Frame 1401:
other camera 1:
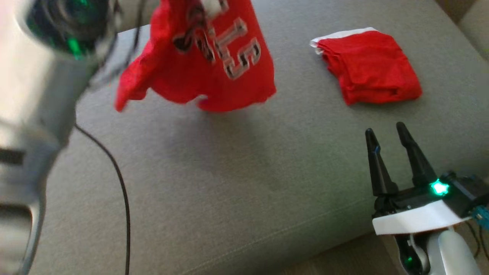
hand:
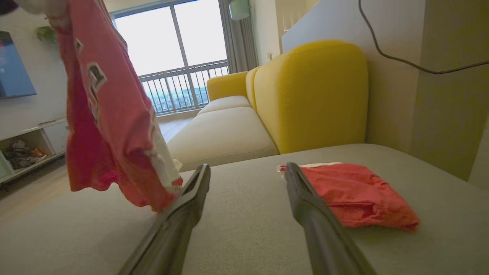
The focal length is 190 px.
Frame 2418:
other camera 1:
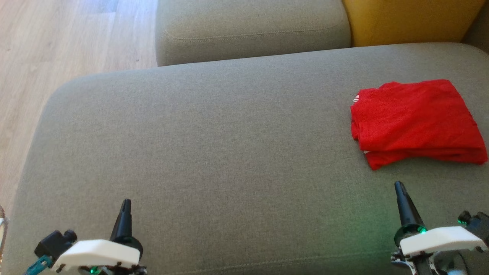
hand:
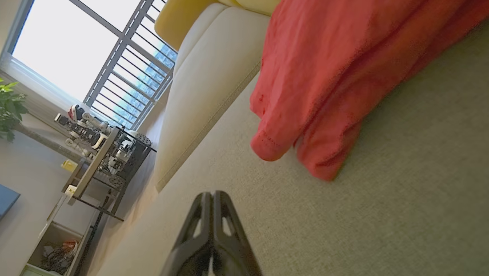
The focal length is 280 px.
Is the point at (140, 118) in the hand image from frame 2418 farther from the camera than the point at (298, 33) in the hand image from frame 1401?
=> Yes.
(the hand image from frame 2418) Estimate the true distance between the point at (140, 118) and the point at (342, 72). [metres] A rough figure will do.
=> About 4.4 m.
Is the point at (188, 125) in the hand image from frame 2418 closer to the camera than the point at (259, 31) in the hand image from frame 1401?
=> Yes.
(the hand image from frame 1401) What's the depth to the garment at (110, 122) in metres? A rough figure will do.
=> About 0.2 m.
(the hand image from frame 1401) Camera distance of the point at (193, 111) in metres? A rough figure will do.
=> About 3.9 m.
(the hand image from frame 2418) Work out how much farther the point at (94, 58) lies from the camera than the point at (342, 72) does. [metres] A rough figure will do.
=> About 3.7 m.
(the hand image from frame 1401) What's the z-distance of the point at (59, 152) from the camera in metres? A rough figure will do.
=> About 2.1 m.
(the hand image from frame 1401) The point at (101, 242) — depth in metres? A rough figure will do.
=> About 0.3 m.
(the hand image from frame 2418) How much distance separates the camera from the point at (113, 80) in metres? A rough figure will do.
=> About 4.0 m.
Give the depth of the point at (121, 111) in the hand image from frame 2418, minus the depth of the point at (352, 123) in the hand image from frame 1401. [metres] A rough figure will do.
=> 3.5 m.
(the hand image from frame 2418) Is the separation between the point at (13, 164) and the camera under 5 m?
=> Yes.
